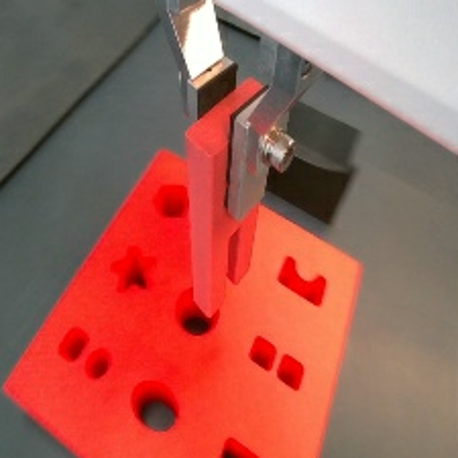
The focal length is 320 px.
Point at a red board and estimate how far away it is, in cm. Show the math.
Position in the image: (253, 383)
Endpoints: (78, 276), (324, 432)
Apparent span = √((324 − 78)² + (432 − 276)²) = 291 px
True span ≈ 22.5 cm
Distance = focal length × true span / apparent span = 320 × 22.5 / 291 = 24.7 cm
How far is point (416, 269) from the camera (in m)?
0.366
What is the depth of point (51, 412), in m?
0.236
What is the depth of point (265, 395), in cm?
25.0
